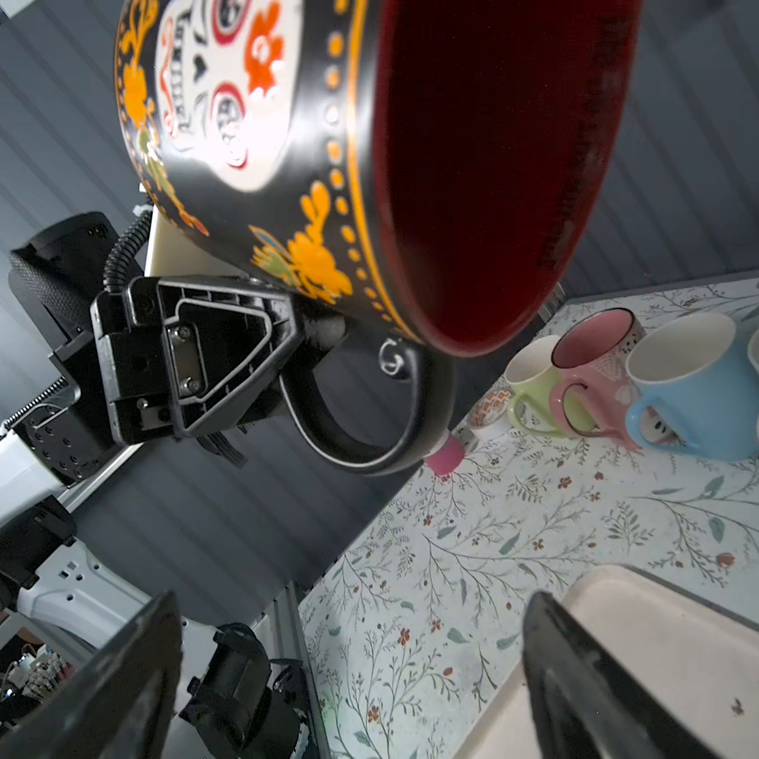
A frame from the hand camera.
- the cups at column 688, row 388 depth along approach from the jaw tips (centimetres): 23.4
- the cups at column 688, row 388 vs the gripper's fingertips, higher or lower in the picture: higher
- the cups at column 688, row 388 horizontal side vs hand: right
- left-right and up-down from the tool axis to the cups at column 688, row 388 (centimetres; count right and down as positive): [27.3, 7.8]
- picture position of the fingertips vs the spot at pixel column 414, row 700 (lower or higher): higher
